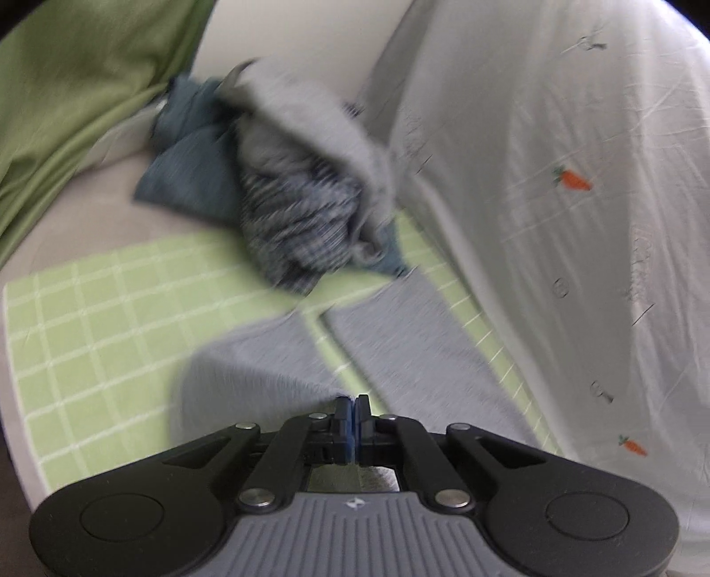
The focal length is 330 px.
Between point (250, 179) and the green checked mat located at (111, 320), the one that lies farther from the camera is point (250, 179).
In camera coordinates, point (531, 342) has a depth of 548 mm.
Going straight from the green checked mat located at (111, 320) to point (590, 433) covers 749 mm.
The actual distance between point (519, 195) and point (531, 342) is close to 271 mm.
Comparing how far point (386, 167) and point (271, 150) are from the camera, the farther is point (386, 167).
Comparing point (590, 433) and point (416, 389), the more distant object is point (590, 433).
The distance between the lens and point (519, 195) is 493 mm.
